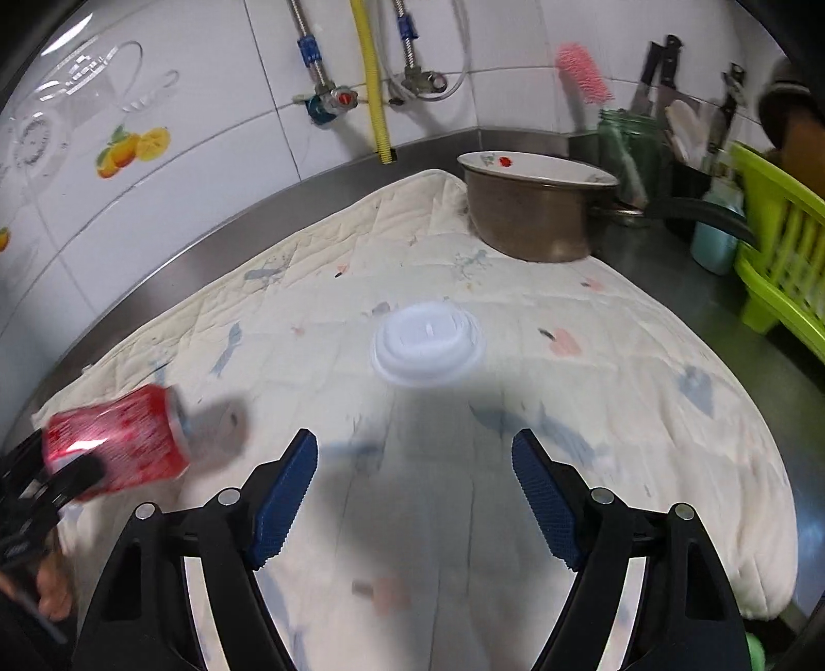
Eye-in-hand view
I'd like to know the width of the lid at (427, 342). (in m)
around 0.09m
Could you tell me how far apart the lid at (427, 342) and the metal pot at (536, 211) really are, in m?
around 0.17m
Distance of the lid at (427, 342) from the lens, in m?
around 0.26m
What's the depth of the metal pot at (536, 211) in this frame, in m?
around 0.27m
